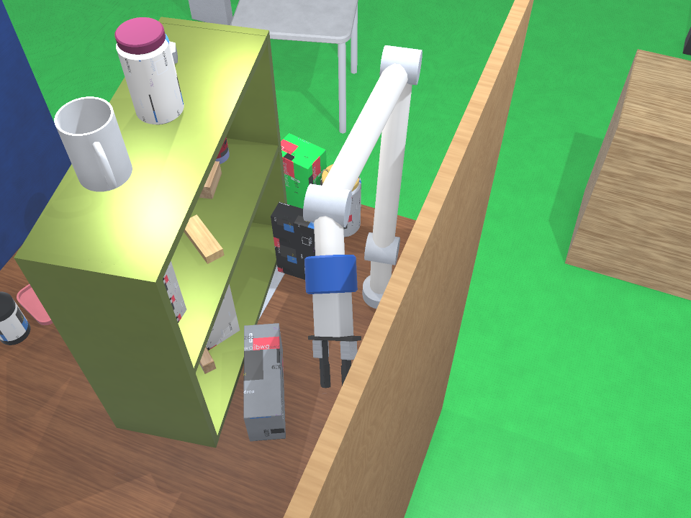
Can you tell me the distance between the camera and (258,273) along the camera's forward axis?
147.5 centimetres

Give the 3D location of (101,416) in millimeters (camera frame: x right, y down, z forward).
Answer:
(-437, 283, 1306)

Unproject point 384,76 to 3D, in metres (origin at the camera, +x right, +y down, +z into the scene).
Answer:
(0.059, -0.273, 1.092)

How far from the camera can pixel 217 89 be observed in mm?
1088

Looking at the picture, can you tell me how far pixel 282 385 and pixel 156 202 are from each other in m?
0.470

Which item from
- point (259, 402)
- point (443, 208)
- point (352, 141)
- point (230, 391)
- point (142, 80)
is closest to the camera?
point (443, 208)

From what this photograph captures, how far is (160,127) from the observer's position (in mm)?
1039

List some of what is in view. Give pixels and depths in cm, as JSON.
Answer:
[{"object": "block", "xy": [203, 239], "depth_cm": 119.9}, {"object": "box", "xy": [292, 239], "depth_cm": 139.0}]

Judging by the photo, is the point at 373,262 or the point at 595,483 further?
the point at 595,483

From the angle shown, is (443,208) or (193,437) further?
(193,437)

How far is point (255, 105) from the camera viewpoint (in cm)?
129.0

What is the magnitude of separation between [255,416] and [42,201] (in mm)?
1025

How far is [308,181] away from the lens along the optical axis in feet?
4.799

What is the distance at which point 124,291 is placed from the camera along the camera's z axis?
0.905 m

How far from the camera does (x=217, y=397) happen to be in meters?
1.309

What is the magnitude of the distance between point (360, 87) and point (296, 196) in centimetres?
171.8

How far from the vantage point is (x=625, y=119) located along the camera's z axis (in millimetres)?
2055

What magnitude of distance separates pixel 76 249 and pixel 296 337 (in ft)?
1.889
